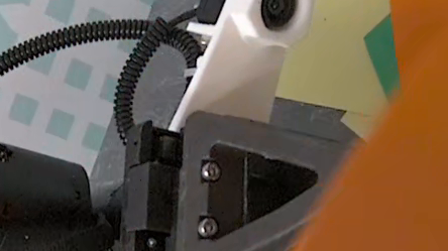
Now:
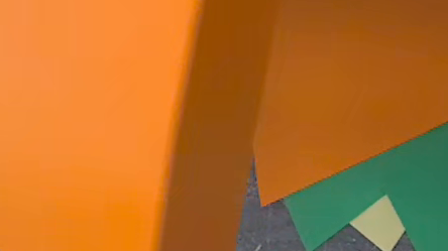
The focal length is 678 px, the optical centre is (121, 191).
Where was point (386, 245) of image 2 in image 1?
out of view
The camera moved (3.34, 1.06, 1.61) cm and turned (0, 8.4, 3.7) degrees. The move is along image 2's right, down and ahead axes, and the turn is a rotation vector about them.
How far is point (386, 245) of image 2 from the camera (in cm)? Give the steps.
Same point in image 1: out of view, so can't triangulate
Estimated depth ≈ 33.7 cm
